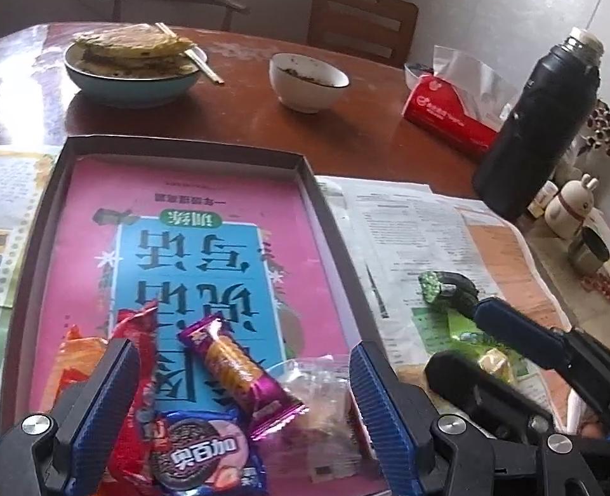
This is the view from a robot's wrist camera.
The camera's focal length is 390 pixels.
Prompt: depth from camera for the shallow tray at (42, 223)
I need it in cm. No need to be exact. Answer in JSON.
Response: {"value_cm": 23}

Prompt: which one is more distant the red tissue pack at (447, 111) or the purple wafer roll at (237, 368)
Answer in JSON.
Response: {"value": "red tissue pack"}

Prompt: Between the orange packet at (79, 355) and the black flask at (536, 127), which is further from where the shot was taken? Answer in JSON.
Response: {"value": "black flask"}

